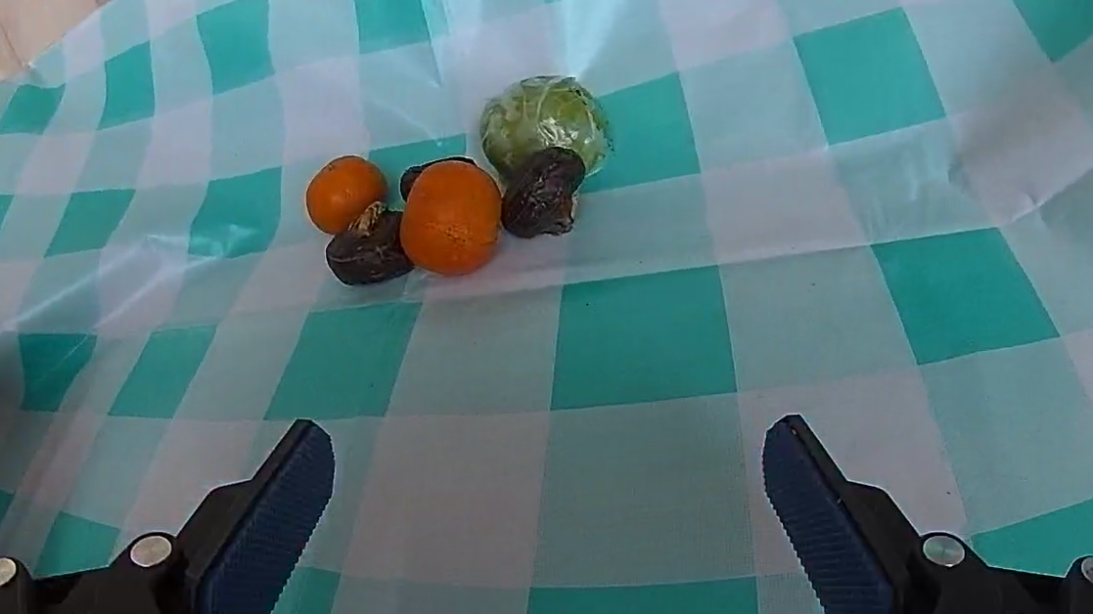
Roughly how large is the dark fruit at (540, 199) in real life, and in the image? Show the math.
True span ≈ 3.8 cm
Endpoints: (531, 237), (554, 147)
Span in pixels = √((554 - 531)² + (237 - 147)²) = 93 px
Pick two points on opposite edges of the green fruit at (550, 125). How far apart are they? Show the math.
True span ≈ 5.7 cm
Endpoints: (480, 130), (607, 122)
Span in pixels = √((607 - 480)² + (130 - 122)²) = 127 px
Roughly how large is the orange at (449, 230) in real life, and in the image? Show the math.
True span ≈ 4.5 cm
Endpoints: (443, 273), (460, 160)
Span in pixels = √((460 - 443)² + (273 - 160)²) = 114 px
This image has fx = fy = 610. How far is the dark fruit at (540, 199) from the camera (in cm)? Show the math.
Distance from the camera = focal length · true span / span in pixels = 610 · 3.8 / 93 = 24.9 cm
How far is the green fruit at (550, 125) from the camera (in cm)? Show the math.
Distance from the camera = focal length · true span / span in pixels = 610 · 5.7 / 127 = 27.4 cm
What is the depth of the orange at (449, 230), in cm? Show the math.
Distance from the camera = focal length · true span / span in pixels = 610 · 4.5 / 114 = 24.1 cm
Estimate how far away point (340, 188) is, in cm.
27.9
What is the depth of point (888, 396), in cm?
15.2
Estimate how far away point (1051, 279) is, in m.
0.16
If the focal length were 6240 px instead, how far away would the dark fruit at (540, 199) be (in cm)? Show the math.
Distance from the camera = focal length · true span / span in pixels = 6240 · 3.8 / 93 = 255.0 cm
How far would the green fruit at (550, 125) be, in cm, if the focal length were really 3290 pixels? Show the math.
Distance from the camera = focal length · true span / span in pixels = 3290 · 5.7 / 127 = 147.7 cm
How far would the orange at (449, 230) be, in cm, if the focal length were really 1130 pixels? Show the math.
Distance from the camera = focal length · true span / span in pixels = 1130 · 4.5 / 114 = 44.6 cm
